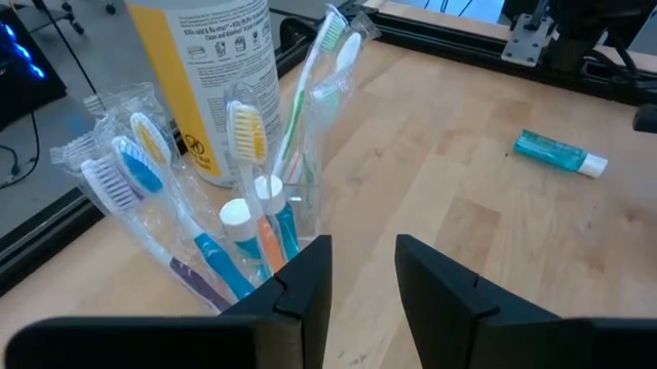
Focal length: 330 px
the station @ <257, 221> horizontal offset from tool tip (cm) = left 4.9
jaw tips to the station @ <257, 221> forward along the tool axis (cm) = 5.9
